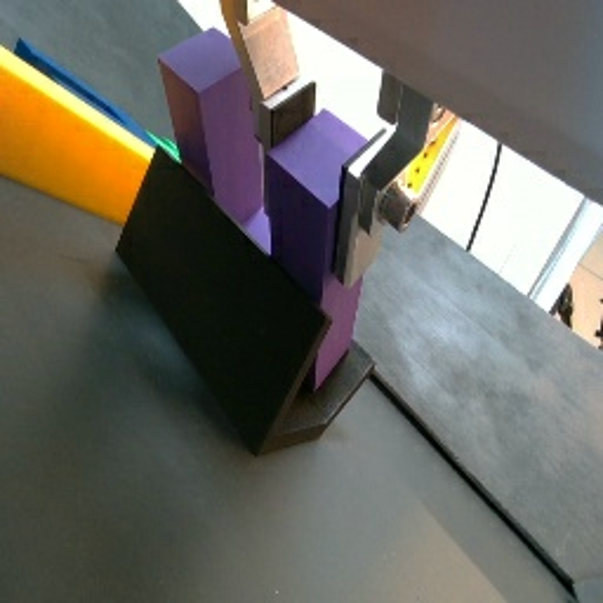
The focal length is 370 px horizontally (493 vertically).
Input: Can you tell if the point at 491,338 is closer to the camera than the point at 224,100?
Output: no
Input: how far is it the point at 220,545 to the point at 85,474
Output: 3.7 cm
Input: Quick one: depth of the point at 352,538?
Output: 14.2 cm
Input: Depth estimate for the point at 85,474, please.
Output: 8.9 cm
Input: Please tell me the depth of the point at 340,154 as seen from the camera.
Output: 12.6 cm
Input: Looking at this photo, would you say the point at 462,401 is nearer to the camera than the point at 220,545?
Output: no
